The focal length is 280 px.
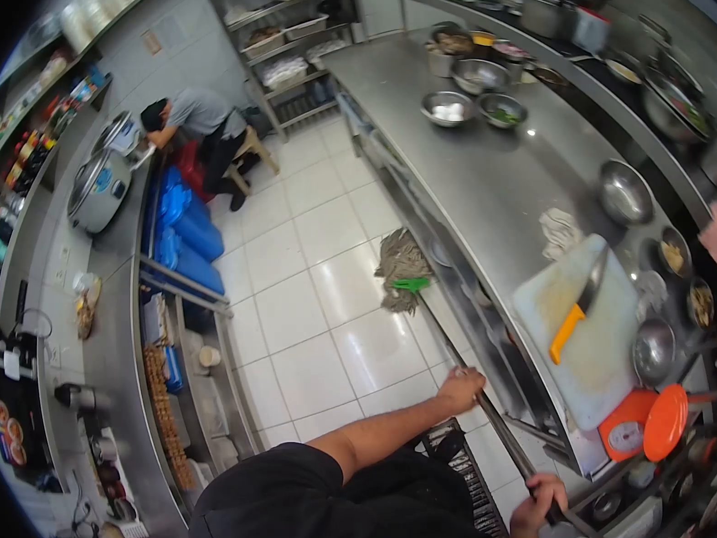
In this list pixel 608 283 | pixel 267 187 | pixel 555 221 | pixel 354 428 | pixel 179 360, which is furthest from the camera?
pixel 267 187

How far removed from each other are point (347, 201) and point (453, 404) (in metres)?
1.491

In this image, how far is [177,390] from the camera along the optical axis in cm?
97.9

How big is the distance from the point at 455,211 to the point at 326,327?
1.052 metres

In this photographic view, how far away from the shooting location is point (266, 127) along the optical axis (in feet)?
7.222

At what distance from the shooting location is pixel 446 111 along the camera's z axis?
2.495 ft

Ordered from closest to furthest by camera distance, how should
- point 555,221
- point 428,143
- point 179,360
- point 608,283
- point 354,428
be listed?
point 354,428, point 608,283, point 555,221, point 428,143, point 179,360

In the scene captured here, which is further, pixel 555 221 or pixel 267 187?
pixel 267 187

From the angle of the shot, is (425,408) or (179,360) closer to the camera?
(425,408)

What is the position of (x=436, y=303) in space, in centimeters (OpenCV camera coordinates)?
(40.7, 17.9, 141.5)

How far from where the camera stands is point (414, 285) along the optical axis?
1.381m

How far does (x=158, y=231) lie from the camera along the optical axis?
4.291 ft

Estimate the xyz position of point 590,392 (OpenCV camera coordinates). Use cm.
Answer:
(50.0, 27.3, 40.9)

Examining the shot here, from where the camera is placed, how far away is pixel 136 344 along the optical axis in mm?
777

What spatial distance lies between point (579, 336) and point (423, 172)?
0.587m

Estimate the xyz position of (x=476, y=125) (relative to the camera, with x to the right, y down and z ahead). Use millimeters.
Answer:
(373, -470, 768)

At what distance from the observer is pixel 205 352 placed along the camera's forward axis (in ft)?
4.398

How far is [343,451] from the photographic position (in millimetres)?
348

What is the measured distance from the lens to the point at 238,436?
118.7 cm

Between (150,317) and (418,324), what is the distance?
4.547 ft

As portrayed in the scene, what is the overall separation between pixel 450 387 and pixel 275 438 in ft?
4.068

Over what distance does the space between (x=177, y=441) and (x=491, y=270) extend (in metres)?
1.191

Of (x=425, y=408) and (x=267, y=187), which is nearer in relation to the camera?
(x=425, y=408)
